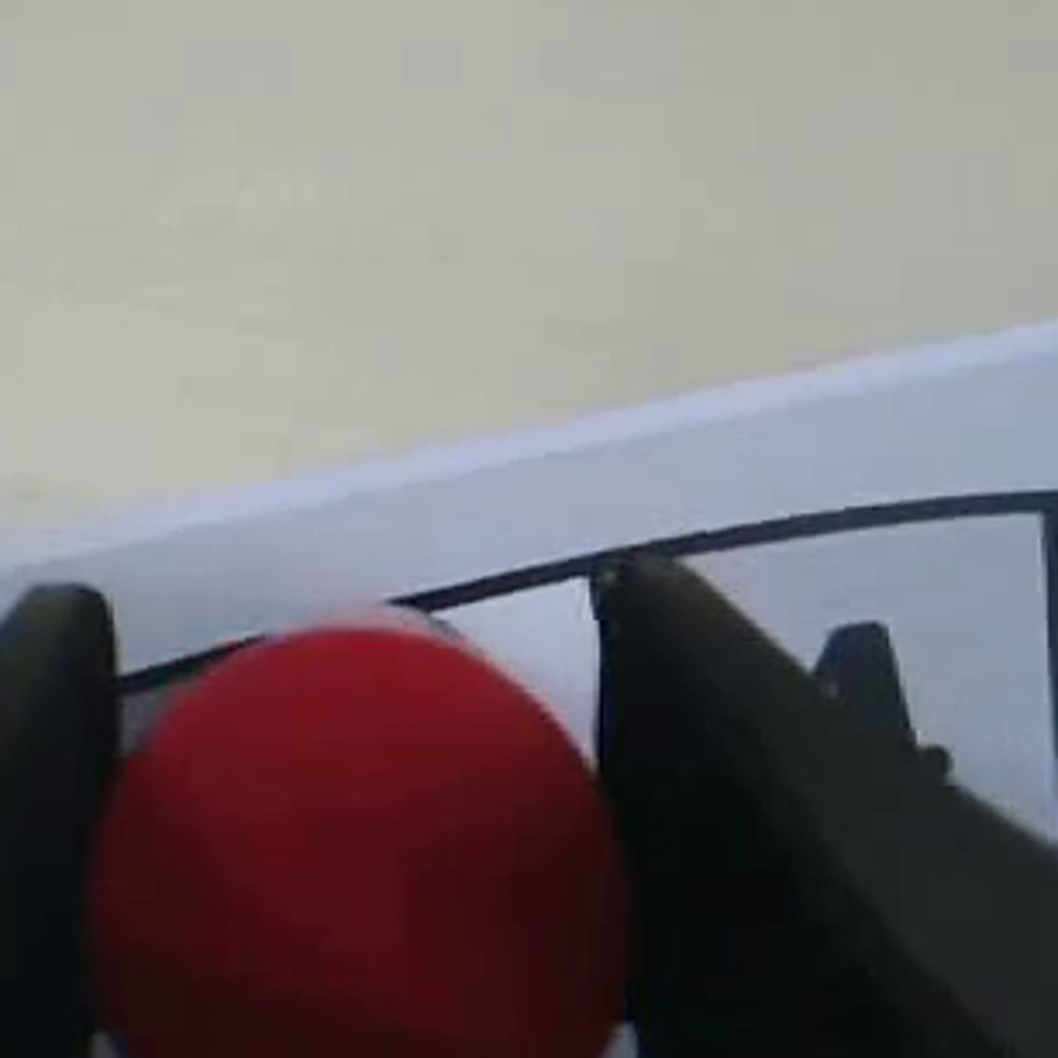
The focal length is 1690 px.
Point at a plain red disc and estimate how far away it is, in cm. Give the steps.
Position in the image: (356, 932)
Endpoints: (91, 911), (625, 911)
Apparent size = 625 − 91 = 534 px
Actual size ≈ 3.2 cm
Depth = focal length × actual size ÷ apparent size = 1690 × 3.2 ÷ 534 = 10.1 cm
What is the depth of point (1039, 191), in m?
0.20
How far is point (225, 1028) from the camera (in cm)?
9.9
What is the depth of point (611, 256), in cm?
20.0
